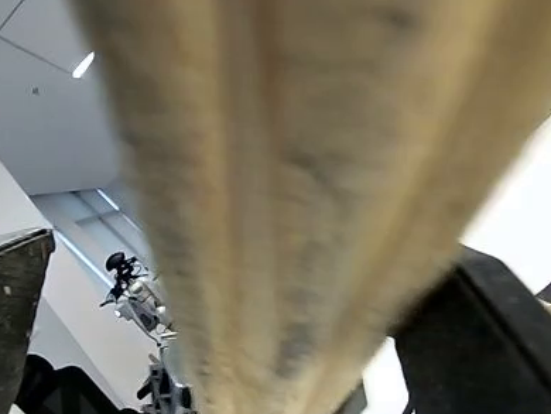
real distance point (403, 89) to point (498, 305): 38 millimetres
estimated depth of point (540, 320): 65 millimetres
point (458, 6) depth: 47 millimetres
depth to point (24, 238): 82 millimetres
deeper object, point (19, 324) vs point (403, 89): Point (19, 324)
